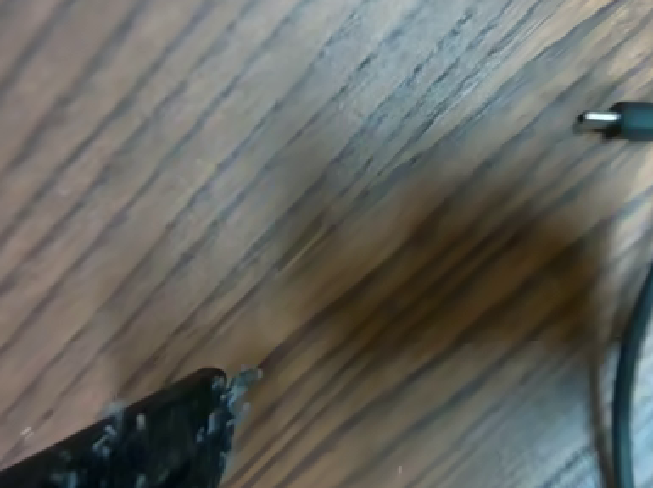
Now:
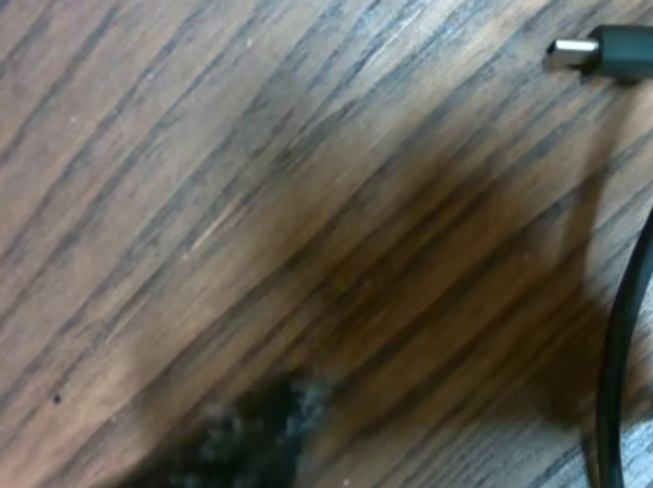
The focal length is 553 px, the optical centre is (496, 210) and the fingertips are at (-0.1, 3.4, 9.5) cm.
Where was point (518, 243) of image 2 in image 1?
[548, 270]
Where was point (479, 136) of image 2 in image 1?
[521, 182]
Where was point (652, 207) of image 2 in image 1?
out of view
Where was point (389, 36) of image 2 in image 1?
[451, 102]
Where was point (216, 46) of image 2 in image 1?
[314, 107]
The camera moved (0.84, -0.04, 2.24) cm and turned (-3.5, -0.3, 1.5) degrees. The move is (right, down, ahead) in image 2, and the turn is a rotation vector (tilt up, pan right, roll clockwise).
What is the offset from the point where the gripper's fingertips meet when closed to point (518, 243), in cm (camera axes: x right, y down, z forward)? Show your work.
Match in image 1: (548, 270)
Lens distortion: small
Corrected for the turn = (548, 270) rotated by (3.5, 0.3, -1.5) degrees = (552, 235)
Shift in x = 552 - 518 = 34 px
Pixels from centre = 552 - 496 = 56 px
Depth = (focal length * move right - pixels from centre * move ahead) / shift = (553 * 0.84 - 56 * 2.24) / 34 = (464.52 - 125.44) / 34 = 339.08 / 34 = 10.0 cm
Right of the camera = (x - centre x) * depth / focal length = (518 - 496) * 10.0 / 553 = 0.4 cm
Down from the camera = (y - centre y) * depth / focal length = (243 - 210) * 10.0 / 553 = 0.6 cm
Offset = (right, down, depth) - fingertips = (0.4, 0.6, 10.0) - (-0.1, 3.4, 9.5) = (0.5, -2.8, 0.5) cm
Is that point where the fingertips would close? no
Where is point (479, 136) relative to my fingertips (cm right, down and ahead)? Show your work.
Match in image 1: (521, 182)
Lens distortion: small
Corrected for the turn = (521, 182) rotated by (3.5, 0.3, -1.5) degrees = (523, 147)
Shift in x = 523 - 479 = 44 px
Pixels from centre = 523 - 496 = 27 px
Depth = (focal length * move right - pixels from centre * move ahead) / shift = (553 * 0.84 - 27 * 2.24) / 44 = (464.52 - 60.48) / 44 = 404.04 / 44 = 9.2 cm
Right of the camera = (x - centre x) * depth / focal length = (479 - 496) * 9.2 / 553 = -0.3 cm
Down from the camera = (y - centre y) * depth / focal length = (136 - 210) * 9.2 / 553 = -1.2 cm
Offset = (right, down, depth) - fingertips = (-0.3, -1.2, 9.2) - (-0.1, 3.4, 9.5) = (-0.2, -4.6, -0.3) cm
Is that point where the fingertips would close? no
